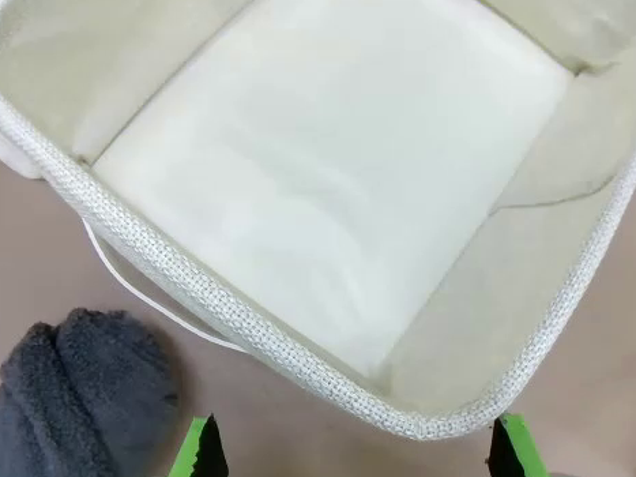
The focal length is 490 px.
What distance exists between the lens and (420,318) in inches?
9.95

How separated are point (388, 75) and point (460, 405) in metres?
0.225

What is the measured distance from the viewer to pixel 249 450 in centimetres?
23.4

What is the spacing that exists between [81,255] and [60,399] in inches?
3.98

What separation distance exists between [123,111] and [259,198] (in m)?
0.093

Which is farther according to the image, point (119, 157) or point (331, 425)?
point (119, 157)

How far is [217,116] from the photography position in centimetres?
27.7

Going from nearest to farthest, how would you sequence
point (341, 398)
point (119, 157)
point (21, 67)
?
point (341, 398)
point (21, 67)
point (119, 157)

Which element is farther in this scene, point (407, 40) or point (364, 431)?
point (407, 40)

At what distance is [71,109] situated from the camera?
21.5 cm

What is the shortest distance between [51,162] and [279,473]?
18.5 centimetres

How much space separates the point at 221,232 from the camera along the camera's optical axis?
0.854ft

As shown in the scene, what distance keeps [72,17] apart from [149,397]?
0.538ft

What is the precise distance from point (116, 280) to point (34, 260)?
5.4cm

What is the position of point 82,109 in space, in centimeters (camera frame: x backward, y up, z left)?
(-22.3, 6.5, 11.8)

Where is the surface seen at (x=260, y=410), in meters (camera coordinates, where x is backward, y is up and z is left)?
(-0.240, -0.087, 0.030)

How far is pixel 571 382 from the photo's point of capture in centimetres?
25.5

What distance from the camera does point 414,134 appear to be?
0.283 m

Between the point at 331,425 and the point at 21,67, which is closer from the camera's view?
the point at 21,67

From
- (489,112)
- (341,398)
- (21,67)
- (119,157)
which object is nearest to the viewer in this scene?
(341,398)

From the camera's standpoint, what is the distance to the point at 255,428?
0.237m

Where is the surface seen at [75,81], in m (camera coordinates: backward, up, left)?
(-0.204, 0.074, 0.113)

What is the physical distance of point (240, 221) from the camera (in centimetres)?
26.2
